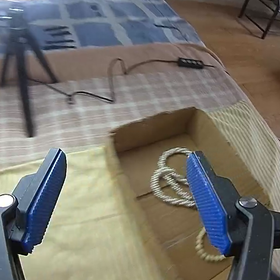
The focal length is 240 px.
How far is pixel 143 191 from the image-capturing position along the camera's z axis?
13.79 inches

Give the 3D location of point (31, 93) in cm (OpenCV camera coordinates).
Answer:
(-20.3, -8.2, 41.0)

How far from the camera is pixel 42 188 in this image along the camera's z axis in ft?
0.288

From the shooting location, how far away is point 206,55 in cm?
61.0

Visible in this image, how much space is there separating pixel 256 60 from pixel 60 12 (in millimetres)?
1217

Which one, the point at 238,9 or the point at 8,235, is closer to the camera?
the point at 8,235

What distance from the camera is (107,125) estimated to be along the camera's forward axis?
0.410 metres

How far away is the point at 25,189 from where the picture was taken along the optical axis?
0.086 meters

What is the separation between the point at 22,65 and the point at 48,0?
0.514 m

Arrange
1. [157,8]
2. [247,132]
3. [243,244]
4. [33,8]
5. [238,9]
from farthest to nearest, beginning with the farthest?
[238,9] → [157,8] → [33,8] → [247,132] → [243,244]

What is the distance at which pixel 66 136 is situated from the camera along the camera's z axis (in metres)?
0.378

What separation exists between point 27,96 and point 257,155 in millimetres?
431

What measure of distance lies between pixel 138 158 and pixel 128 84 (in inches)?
6.88

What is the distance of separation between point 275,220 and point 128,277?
264 millimetres

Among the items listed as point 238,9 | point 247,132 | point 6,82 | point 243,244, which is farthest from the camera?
point 238,9

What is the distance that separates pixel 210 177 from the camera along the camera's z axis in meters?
0.096

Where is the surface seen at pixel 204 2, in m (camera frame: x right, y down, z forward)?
(0.568, -1.126, 1.730)

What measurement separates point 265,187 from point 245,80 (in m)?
0.935

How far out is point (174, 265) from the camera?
0.971 ft

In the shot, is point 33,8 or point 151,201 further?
point 33,8

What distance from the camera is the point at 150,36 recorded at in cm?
63.2

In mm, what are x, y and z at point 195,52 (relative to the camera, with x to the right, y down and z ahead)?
(155, -232, 607)

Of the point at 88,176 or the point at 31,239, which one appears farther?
the point at 88,176
